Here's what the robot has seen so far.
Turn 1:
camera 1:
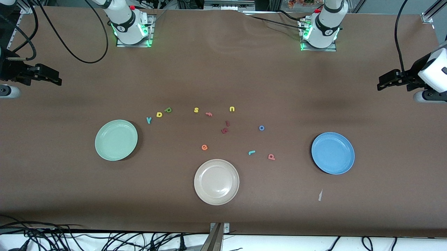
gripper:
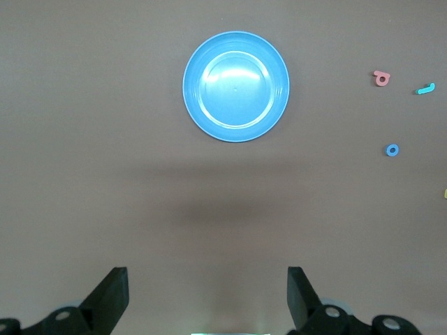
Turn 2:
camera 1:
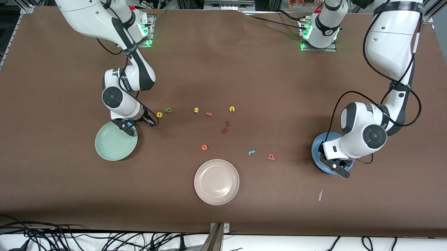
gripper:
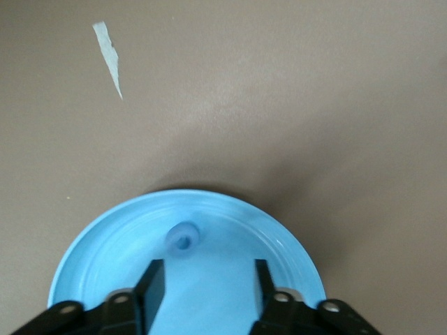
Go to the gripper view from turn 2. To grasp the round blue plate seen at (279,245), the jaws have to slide right.
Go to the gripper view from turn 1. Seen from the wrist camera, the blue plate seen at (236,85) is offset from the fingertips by three centimetres right.
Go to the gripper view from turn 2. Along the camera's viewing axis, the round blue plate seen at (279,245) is nineteen centimetres out.
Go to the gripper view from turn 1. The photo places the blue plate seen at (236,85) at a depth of fifty-one centimetres.
